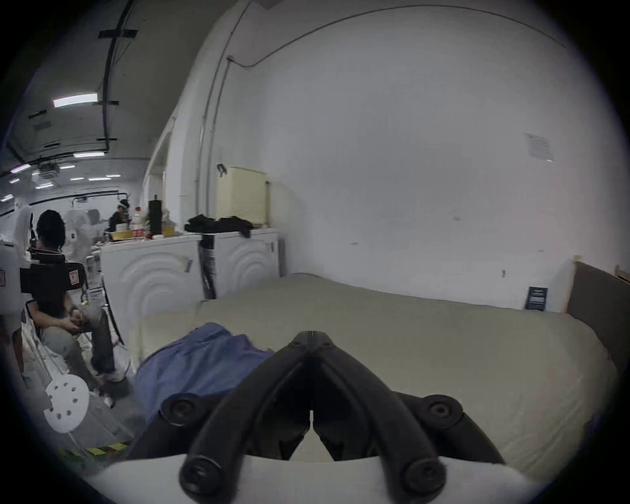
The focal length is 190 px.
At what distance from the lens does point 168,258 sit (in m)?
0.752

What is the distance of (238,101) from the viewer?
169.9 cm

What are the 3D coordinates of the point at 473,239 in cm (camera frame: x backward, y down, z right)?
(-79.2, -7.3, 88.2)

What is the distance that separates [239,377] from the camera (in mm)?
393

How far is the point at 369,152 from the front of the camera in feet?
3.526

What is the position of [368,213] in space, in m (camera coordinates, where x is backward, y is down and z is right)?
(-1.143, -0.248, 0.340)

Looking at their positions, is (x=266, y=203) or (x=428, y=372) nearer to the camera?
(x=428, y=372)

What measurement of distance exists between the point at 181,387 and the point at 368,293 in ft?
3.200

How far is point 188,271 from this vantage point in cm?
85.3

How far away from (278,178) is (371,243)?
972mm

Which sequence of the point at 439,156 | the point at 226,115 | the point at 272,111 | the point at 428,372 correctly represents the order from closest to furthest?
the point at 428,372 < the point at 439,156 < the point at 272,111 < the point at 226,115

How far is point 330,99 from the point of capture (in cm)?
115.2

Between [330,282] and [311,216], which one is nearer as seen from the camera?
[330,282]

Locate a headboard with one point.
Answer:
[599, 307]

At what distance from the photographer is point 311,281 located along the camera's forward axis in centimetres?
121.6

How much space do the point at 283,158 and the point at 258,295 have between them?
116.6 centimetres

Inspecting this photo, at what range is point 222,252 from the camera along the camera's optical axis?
1.025 meters

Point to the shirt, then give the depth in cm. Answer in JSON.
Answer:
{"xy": [200, 360], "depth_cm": 41.5}

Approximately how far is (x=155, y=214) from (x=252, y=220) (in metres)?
0.788
